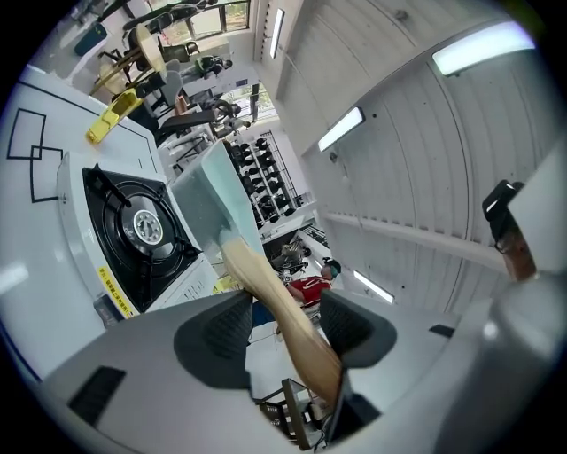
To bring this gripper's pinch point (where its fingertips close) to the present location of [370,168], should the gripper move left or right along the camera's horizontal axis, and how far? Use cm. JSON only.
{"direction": "right", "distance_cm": 137.7}

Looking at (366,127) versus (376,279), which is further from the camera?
(376,279)

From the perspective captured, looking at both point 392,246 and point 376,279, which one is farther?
point 376,279

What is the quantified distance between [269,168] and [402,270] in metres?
3.538

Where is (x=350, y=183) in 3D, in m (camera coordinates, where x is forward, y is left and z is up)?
(2.514, -1.327, 0.893)

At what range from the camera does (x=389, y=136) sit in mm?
1278

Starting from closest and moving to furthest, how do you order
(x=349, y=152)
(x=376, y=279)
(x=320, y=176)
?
(x=349, y=152), (x=376, y=279), (x=320, y=176)

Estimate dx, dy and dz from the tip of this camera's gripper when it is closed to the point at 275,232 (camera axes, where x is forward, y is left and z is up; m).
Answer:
(6.389, 0.463, -0.238)

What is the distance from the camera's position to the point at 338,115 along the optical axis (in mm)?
1832

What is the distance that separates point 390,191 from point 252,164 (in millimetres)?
2800

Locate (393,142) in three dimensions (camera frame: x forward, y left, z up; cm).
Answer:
(127.1, -139.0, 108.5)

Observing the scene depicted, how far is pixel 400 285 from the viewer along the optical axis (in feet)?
6.946

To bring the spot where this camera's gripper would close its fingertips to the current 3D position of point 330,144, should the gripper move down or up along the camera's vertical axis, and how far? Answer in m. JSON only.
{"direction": "up", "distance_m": 1.443}

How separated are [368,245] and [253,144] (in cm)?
353.6

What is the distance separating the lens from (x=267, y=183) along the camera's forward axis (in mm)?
3074

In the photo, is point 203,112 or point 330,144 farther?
point 330,144

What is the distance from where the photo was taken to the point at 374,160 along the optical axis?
1.727 metres

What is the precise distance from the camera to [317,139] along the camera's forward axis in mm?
2750

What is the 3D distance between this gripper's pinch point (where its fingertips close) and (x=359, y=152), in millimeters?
2549

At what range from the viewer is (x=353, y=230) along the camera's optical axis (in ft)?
10.305

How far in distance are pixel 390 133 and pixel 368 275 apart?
3.313 m

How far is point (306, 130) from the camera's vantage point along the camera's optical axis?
9.728ft

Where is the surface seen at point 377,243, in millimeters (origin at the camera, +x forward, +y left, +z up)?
(2440, -1906, -343)

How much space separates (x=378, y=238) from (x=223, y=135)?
516.1 cm

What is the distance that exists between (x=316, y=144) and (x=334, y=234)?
9.112ft

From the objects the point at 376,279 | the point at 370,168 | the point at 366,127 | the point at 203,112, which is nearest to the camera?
the point at 203,112

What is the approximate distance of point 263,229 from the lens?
338.8cm
